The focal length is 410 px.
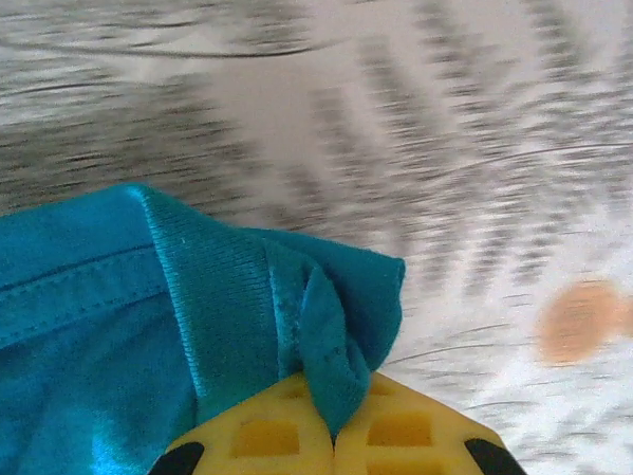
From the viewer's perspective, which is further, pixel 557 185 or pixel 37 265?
pixel 557 185

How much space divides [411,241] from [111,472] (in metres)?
0.102

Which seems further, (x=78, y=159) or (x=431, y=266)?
(x=431, y=266)

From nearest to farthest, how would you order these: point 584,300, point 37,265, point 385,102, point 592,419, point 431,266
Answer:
1. point 37,265
2. point 385,102
3. point 431,266
4. point 584,300
5. point 592,419

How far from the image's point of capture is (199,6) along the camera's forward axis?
3.65 inches

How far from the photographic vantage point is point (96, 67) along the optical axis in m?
0.091

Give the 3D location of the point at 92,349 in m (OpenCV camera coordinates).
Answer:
(-0.052, 0.026, 0.097)

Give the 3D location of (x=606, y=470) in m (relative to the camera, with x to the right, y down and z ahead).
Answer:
(0.153, 0.123, 0.212)

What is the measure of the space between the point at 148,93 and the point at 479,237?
0.107 meters

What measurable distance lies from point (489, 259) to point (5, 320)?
137 mm

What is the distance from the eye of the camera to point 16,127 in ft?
0.299

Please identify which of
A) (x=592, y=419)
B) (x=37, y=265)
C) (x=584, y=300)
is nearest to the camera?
(x=37, y=265)

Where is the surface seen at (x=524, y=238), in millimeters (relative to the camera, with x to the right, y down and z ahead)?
(73, 0, 142)

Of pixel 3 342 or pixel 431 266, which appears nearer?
pixel 3 342

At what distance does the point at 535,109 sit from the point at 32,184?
0.140m

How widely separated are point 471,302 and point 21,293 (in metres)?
0.132

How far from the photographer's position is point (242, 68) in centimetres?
10.0

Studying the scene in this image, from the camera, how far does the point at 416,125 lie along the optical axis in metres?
0.117

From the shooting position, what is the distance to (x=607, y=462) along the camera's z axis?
21.0 centimetres

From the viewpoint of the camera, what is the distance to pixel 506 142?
5.01 inches

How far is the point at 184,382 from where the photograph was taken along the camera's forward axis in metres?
0.099

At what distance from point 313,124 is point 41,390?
92 mm

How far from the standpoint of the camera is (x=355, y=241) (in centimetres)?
12.4
